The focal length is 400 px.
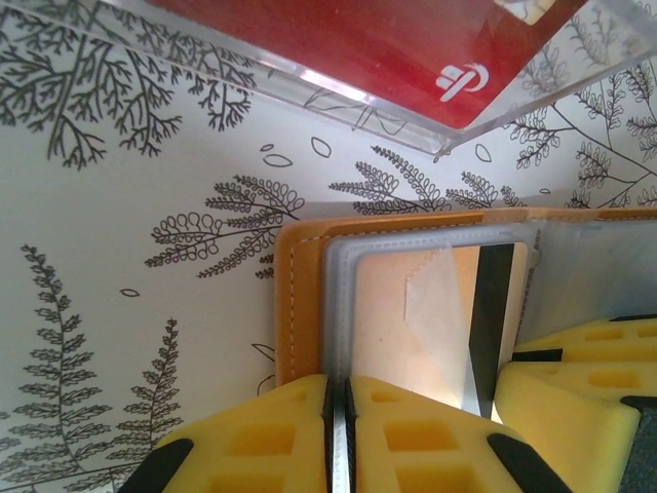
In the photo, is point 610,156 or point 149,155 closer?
point 149,155

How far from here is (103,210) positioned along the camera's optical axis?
7.2cm

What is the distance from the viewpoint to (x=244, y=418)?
0.229 feet

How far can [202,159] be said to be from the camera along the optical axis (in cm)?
7.8

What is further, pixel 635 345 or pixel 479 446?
pixel 635 345

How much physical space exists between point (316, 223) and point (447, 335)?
0.046 metres

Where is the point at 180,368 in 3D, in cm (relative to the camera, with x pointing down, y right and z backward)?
(2.6, -3.3, -8.6)

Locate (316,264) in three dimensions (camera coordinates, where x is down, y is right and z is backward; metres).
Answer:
(0.004, -0.003, -0.086)

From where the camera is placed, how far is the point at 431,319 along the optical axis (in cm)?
10.0

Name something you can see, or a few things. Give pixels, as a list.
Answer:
- clear pocket (345, 269)

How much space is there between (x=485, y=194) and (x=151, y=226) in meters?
0.086

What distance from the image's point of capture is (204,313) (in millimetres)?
85

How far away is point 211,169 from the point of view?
0.079 meters

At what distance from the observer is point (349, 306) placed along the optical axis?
8.8cm

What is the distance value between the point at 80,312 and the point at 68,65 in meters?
0.044

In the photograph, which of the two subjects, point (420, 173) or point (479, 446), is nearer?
point (479, 446)

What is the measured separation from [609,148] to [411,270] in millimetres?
90

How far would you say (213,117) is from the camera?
0.252ft
